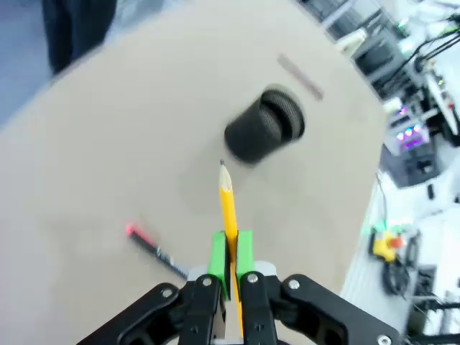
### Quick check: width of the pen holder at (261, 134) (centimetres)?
7 centimetres

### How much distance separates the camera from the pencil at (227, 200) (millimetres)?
139 millimetres

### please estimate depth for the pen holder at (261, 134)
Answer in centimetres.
34 centimetres

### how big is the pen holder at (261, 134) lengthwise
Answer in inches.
5 inches

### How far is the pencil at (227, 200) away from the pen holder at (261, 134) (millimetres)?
220 millimetres

